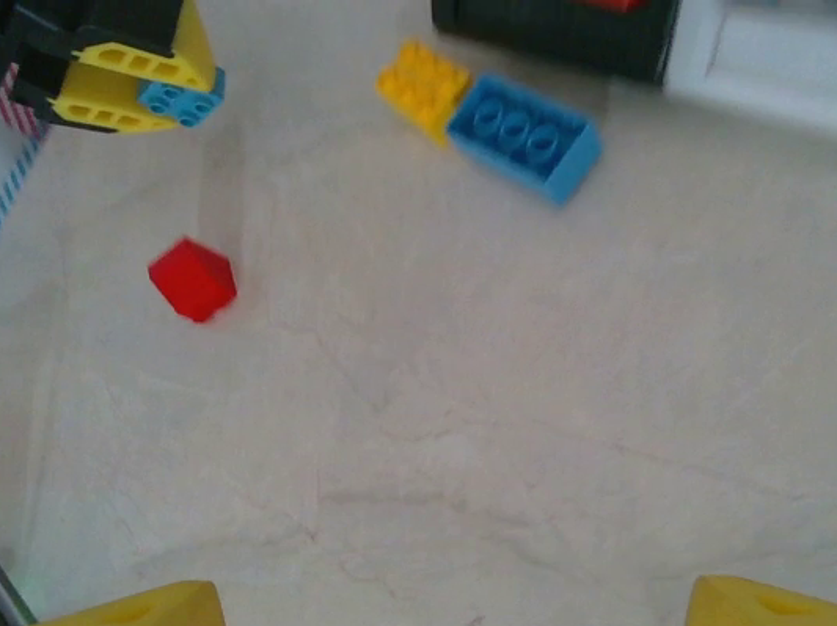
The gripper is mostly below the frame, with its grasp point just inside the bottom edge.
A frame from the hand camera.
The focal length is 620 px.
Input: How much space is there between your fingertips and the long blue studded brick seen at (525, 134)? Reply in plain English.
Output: Around 21.9 centimetres to the long blue studded brick seen at (525, 134).
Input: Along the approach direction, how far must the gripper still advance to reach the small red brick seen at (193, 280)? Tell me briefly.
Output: About 26.4 centimetres along the axis.
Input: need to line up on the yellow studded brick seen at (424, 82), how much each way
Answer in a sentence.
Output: Move 1.2 centimetres to the left and 7.0 centimetres up to align with the yellow studded brick seen at (424, 82).
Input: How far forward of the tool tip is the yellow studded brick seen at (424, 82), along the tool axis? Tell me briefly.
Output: 26.2 centimetres.
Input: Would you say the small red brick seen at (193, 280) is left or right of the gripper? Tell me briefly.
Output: My answer: left.
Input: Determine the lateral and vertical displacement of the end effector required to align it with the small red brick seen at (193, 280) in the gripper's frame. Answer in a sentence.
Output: The alignment correction needed for the small red brick seen at (193, 280) in the tool frame is 14.2 centimetres to the left and 3.0 centimetres down.
